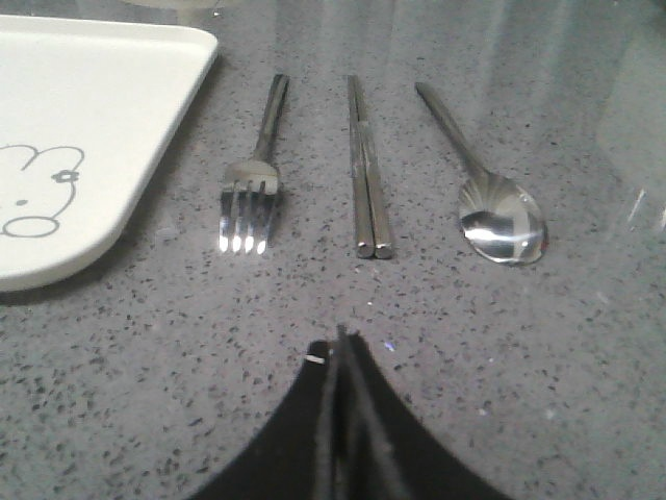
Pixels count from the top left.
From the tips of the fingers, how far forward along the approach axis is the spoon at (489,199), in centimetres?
Approximately 12.7 centimetres.
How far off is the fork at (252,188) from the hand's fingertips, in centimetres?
Approximately 12.0 centimetres.
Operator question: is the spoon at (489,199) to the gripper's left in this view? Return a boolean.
False
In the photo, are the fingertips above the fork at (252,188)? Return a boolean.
False.
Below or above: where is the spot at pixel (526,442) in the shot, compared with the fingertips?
Below.
